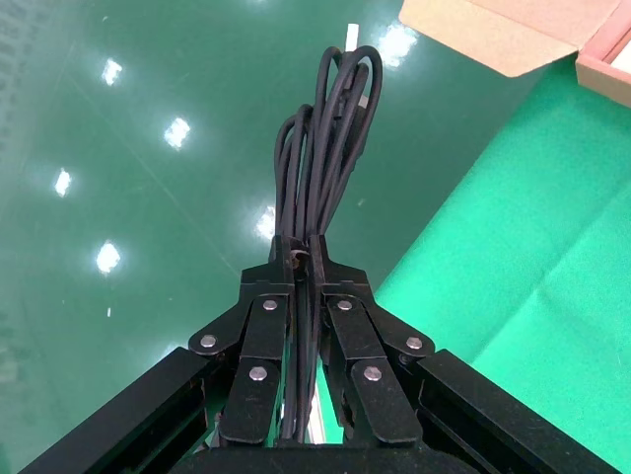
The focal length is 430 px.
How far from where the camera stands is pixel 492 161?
0.43m

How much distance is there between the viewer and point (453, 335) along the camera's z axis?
435mm

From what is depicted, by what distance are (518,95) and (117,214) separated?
0.58 metres

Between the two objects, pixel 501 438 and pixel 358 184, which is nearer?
pixel 501 438

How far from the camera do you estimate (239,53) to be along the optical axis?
0.58 metres

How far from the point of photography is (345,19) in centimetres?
50.2

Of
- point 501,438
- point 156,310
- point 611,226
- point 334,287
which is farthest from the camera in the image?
point 156,310

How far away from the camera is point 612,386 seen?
369 millimetres

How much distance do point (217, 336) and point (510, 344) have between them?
0.37 m

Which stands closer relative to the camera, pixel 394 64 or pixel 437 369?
pixel 437 369

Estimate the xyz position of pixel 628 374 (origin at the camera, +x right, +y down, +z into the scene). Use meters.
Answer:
(0.251, 0.111, 0.365)

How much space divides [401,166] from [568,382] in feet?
0.82

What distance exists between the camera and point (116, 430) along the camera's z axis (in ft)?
0.25

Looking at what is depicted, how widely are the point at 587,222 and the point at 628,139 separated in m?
0.07

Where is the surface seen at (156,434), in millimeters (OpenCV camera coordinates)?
(-33, 40, 85)

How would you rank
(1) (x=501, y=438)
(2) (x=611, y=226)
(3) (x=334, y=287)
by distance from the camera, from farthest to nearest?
(2) (x=611, y=226)
(3) (x=334, y=287)
(1) (x=501, y=438)

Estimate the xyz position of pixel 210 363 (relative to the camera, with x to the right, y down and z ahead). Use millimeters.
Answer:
(-25, 30, 99)

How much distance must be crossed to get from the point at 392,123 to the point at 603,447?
35.0 cm

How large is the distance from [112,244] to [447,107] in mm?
534

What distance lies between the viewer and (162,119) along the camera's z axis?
64.2 centimetres

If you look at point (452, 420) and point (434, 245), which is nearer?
point (452, 420)

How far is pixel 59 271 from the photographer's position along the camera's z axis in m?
0.75

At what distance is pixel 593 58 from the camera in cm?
37.4
